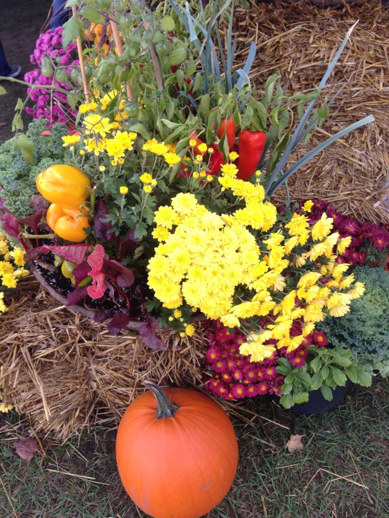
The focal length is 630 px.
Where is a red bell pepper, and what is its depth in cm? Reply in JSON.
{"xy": [249, 152], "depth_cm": 120.2}
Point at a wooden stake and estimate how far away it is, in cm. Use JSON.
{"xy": [82, 61], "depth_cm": 115.2}
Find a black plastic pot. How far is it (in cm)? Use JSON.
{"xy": [320, 401], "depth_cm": 140.8}
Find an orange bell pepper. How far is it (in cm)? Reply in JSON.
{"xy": [67, 222], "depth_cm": 113.8}
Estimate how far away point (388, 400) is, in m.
1.50
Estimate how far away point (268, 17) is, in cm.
147.0
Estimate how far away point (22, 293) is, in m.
1.41
